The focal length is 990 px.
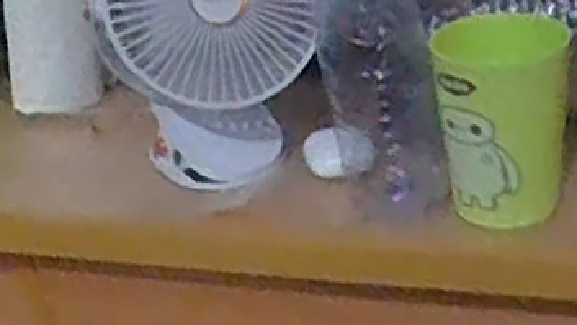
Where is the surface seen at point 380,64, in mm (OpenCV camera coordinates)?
(58, -62, 628)

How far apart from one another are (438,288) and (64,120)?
1.258 ft

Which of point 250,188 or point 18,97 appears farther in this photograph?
point 18,97

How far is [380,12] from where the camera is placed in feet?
1.92

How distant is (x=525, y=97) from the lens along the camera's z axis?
57.2 cm

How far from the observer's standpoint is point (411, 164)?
668 mm

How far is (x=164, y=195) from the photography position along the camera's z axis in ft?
2.35

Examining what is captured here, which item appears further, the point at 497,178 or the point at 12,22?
the point at 12,22

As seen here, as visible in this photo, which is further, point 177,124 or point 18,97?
point 18,97

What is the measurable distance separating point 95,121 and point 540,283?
1.327 ft

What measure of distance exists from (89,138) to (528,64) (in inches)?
15.39

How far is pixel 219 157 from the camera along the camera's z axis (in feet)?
2.37

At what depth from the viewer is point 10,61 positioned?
86.3cm

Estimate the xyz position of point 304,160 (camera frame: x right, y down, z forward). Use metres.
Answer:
(0.012, -0.001, 0.719)

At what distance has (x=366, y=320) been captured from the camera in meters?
0.73

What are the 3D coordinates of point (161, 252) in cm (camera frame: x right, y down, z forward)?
(-8.7, 6.2, 68.4)

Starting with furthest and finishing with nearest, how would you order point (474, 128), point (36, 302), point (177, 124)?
point (36, 302) > point (177, 124) > point (474, 128)

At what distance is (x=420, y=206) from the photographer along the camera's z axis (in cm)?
64.7

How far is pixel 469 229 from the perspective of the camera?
0.62 metres

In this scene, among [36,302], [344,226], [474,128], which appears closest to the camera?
[474,128]

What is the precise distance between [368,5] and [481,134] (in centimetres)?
10.2

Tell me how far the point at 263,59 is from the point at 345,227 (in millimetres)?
124

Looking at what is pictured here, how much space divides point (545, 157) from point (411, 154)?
103 mm
